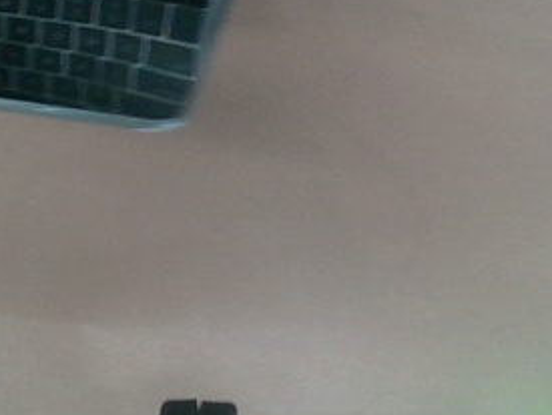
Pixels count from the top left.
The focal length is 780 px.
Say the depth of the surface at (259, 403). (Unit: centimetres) The surface at (259, 403) sits about 55.5cm away.
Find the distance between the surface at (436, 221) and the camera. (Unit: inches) I'd estimate 18.0in.
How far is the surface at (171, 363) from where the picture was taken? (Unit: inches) Estimated at 21.2in.
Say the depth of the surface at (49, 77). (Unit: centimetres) Estimated at 29.3cm.
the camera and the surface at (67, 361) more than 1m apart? No.
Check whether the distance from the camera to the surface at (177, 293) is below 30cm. No.
